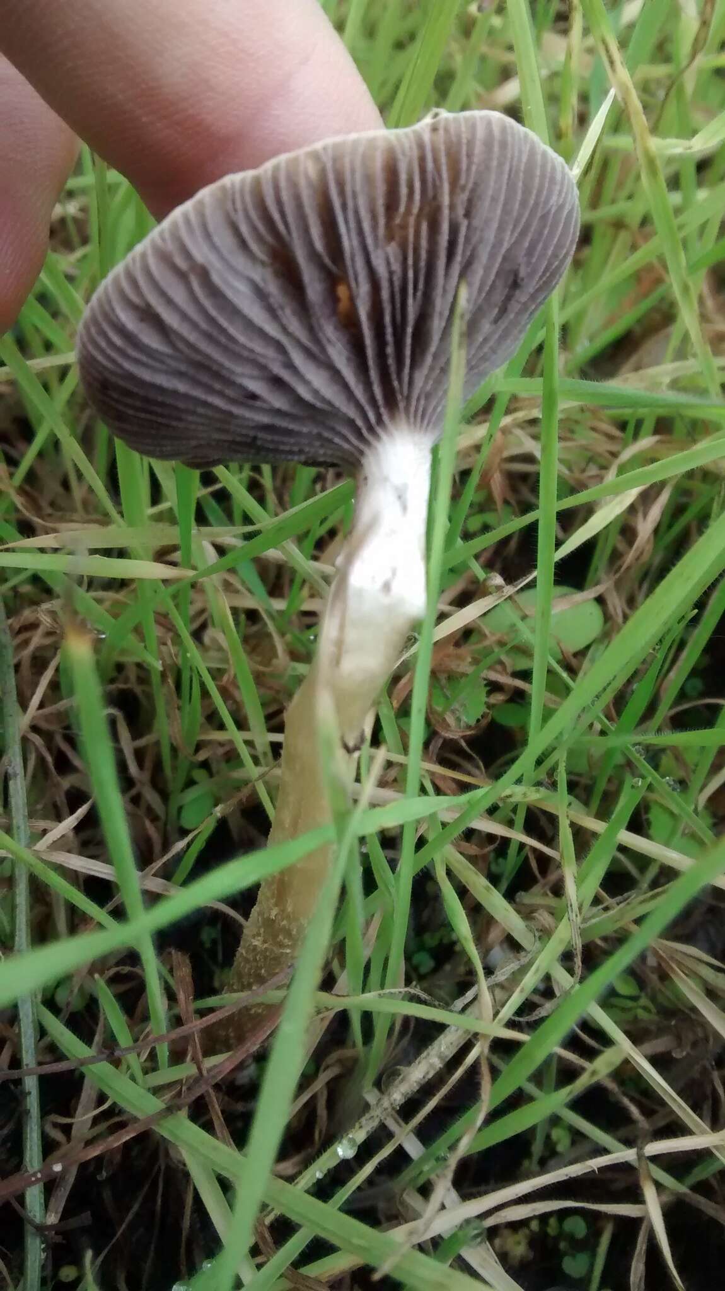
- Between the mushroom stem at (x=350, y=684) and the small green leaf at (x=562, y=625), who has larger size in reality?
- The mushroom stem.
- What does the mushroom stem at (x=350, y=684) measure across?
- Probably around 0.6cm.
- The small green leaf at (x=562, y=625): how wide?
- Around 0.8cm across.
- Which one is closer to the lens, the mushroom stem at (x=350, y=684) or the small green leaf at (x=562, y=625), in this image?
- Pretty sure it's the mushroom stem.
